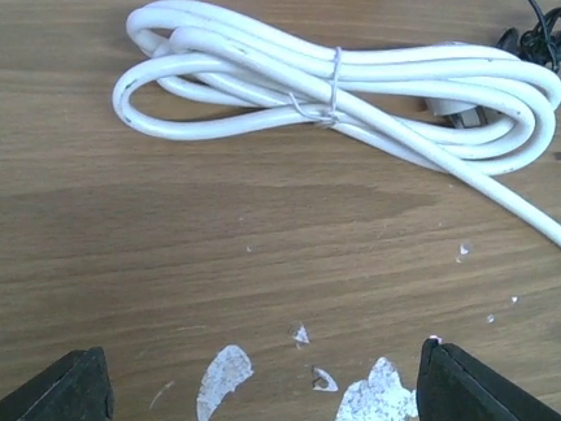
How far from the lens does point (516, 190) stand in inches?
9.23

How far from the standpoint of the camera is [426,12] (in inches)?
10.31

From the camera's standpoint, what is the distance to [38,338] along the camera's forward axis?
165 mm

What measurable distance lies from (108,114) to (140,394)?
0.348 ft

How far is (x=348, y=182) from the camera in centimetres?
21.5

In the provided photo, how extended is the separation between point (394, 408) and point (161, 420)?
0.269 ft

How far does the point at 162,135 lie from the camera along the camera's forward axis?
7.60 inches

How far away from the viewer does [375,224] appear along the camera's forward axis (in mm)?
211

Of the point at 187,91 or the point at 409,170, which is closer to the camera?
the point at 187,91

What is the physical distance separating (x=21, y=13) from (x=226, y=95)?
0.094 metres

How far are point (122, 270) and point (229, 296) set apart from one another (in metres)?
0.039

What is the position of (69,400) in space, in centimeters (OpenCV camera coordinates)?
(-3.2, 2.9, 7.7)

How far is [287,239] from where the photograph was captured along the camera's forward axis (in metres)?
0.199

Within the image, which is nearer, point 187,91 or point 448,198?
point 187,91

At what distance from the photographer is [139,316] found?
17.6 cm

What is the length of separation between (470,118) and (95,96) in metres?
0.158

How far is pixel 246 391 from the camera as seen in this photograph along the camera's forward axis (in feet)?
0.576

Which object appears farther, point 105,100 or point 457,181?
point 457,181

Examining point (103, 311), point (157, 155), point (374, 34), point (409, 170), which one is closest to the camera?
point (103, 311)

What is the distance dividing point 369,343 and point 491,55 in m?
0.122

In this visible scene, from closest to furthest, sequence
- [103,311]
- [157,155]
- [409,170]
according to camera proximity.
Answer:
1. [103,311]
2. [157,155]
3. [409,170]

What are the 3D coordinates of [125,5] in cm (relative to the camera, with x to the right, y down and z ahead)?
(-6.9, -9.0, 21.9)

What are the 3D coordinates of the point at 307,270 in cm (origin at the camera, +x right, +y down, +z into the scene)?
(1.0, 2.3, 19.6)
